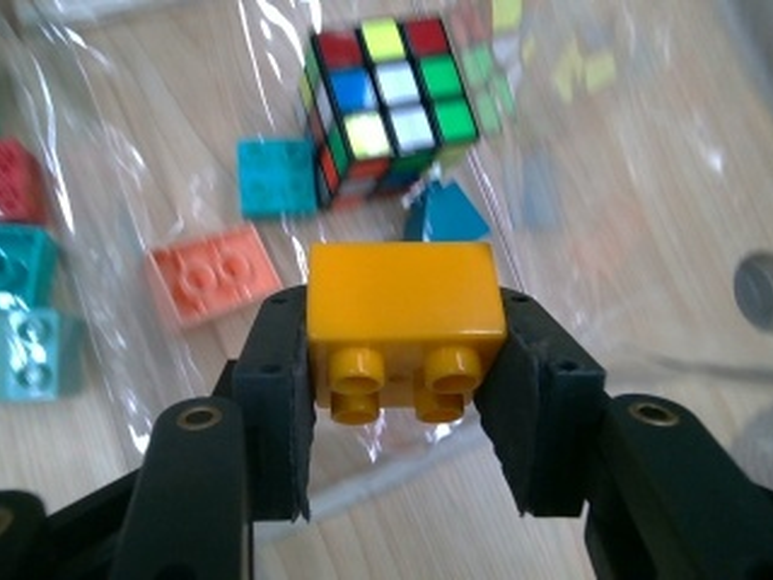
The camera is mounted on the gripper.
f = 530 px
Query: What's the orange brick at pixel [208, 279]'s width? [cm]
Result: 3.0 cm
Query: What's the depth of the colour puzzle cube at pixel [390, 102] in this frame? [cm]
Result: Somewhere near 19.8 cm.
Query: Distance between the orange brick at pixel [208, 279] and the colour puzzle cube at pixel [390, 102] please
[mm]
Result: Around 97 mm, point to point.
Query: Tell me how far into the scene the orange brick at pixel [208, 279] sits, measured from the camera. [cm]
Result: It's 20.5 cm away.
